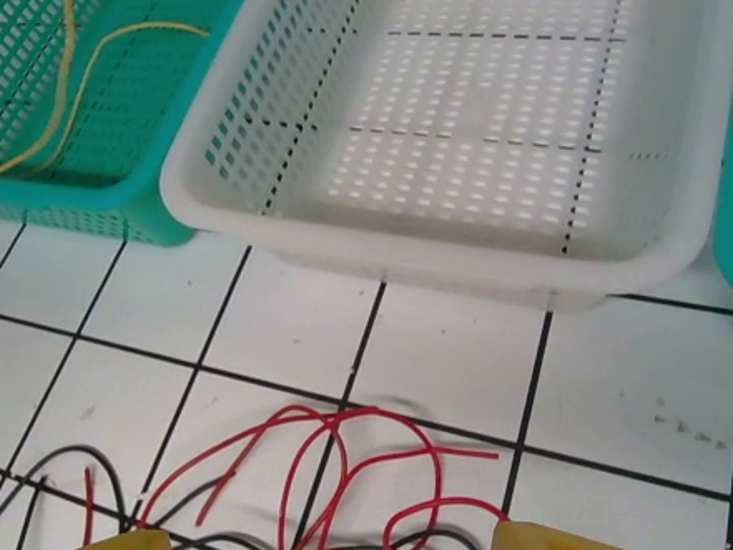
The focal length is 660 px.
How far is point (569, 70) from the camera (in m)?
0.444
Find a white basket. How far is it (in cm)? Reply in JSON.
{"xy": [464, 102], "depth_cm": 45.6}
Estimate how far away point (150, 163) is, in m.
0.362
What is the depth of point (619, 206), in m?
0.383
